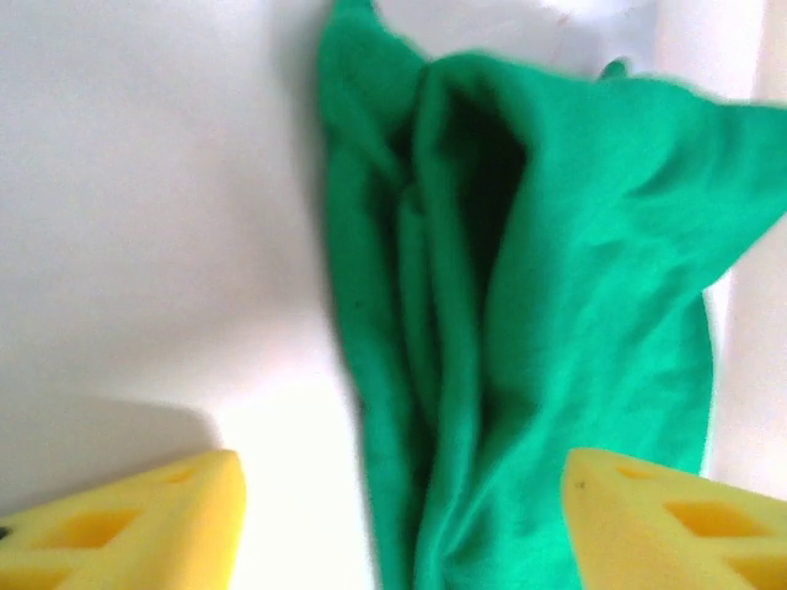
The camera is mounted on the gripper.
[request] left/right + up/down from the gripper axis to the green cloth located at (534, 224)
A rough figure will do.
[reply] Move 25 millimetres right and 44 millimetres up.
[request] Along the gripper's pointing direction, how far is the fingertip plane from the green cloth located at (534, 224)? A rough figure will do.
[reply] Approximately 21 millimetres.
